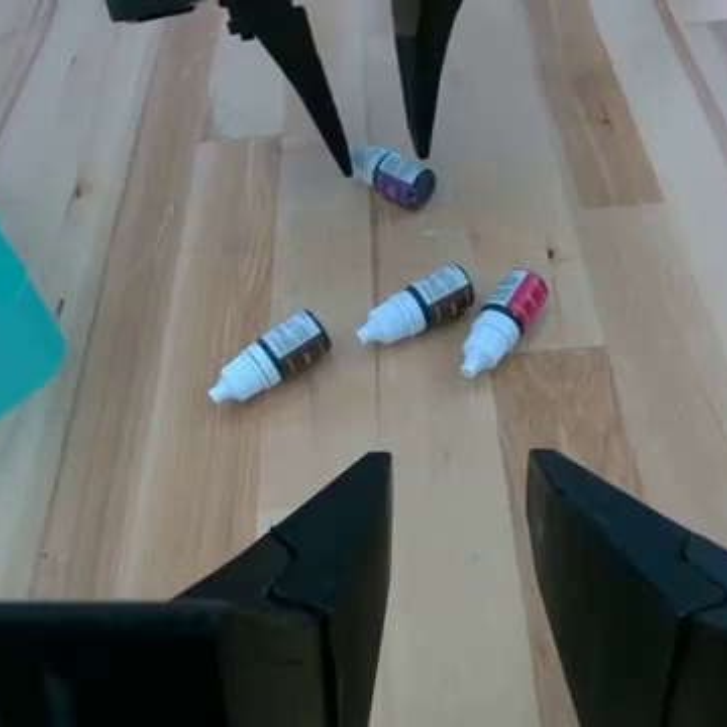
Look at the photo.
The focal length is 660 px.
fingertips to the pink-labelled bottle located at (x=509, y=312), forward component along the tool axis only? ~141 millimetres
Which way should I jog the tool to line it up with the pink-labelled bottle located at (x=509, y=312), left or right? right
